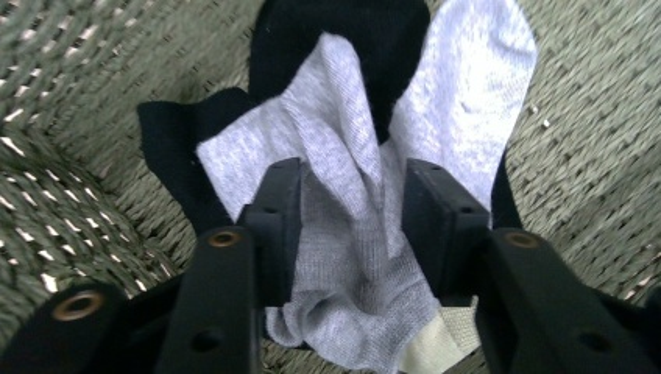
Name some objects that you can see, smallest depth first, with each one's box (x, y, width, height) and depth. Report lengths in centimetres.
1. black sock: [249, 0, 181, 143], 12.6 cm
2. black sock: [137, 89, 117, 146], 13.0 cm
3. black sock: [491, 151, 31, 78], 14.9 cm
4. woven wicker basket: [0, 0, 661, 372], 14.9 cm

